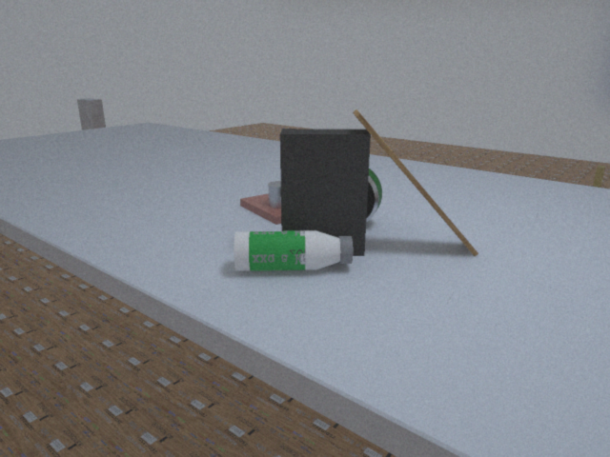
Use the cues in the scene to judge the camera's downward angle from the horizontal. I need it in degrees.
about 20°
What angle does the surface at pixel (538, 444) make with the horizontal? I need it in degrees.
about 0°
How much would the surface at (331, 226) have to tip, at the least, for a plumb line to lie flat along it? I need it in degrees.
about 0°
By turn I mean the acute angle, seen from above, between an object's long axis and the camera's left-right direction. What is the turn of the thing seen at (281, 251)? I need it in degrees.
about 2°
